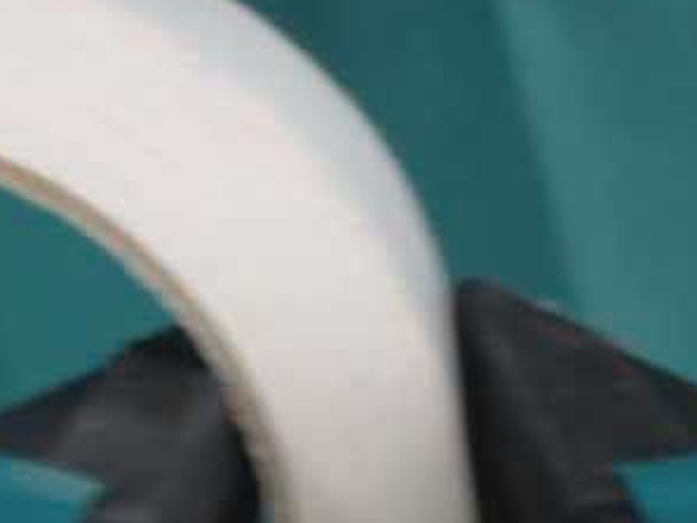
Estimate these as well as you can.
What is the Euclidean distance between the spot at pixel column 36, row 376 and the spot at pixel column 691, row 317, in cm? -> Roughly 13.9 cm.
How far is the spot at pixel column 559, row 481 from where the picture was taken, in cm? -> Roughly 9.3 cm.
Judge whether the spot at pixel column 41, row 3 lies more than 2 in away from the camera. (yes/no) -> Yes.
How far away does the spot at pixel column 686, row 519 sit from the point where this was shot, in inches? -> Roughly 3.3 in.
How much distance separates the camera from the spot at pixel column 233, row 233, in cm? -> Roughly 11.0 cm.
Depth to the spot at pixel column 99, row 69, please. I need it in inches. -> Roughly 4.2 in.
